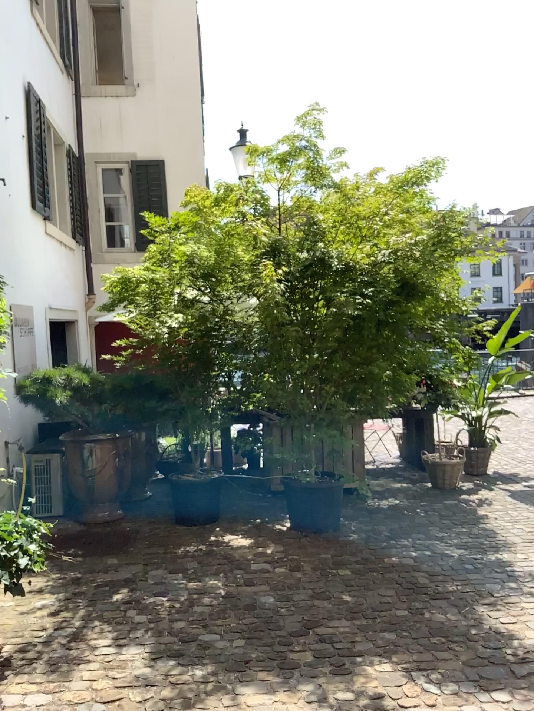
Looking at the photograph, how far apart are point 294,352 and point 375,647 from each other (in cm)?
228

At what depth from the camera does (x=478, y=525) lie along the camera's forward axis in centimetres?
475

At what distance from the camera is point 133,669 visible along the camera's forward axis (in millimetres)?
2682

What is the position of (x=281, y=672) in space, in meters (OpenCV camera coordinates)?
(0.06, 1.41, 2.62)

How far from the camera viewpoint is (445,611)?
127 inches

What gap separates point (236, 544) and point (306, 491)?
2.37 ft

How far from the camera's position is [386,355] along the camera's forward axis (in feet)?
15.4

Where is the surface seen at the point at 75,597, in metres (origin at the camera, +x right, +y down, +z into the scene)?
(-1.14, 1.45, 3.52)

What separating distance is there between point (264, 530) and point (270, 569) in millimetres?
913

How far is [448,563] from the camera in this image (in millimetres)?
3922

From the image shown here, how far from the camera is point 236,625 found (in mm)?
3078

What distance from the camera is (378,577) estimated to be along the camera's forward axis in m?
3.70

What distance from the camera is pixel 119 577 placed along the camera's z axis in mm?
3824

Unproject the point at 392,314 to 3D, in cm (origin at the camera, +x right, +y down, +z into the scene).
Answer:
(98, -31, 468)

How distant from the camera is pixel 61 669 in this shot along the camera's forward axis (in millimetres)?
2701
